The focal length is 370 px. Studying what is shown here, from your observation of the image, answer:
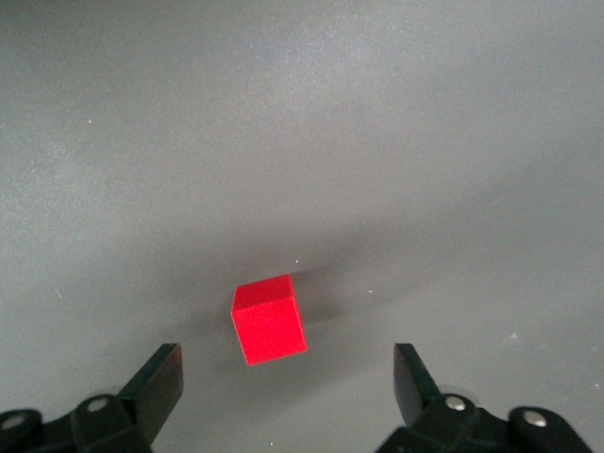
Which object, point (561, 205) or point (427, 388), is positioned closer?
point (427, 388)

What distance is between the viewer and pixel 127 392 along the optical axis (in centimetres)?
11.6

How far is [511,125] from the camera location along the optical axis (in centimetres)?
22.6

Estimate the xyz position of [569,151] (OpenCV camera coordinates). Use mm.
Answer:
(171, -49, 233)

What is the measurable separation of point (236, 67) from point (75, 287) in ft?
0.54

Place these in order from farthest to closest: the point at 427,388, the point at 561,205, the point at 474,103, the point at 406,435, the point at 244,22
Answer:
1. the point at 561,205
2. the point at 474,103
3. the point at 244,22
4. the point at 427,388
5. the point at 406,435

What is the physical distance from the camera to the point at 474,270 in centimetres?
24.5

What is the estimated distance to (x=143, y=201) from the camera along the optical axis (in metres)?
0.21

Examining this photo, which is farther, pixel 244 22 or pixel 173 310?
pixel 173 310

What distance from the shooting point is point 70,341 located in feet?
0.75

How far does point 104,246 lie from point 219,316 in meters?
0.08

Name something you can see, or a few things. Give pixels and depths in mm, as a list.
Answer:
- red cube (270,318): 200 mm

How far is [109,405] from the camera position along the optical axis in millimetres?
106

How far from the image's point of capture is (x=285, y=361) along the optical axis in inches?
9.69

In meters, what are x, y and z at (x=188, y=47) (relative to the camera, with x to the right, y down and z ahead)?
(-0.064, -0.099, 0.199)

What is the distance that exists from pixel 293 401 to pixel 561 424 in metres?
0.19

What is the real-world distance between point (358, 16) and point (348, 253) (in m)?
0.14

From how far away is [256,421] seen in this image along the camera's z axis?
0.25 metres
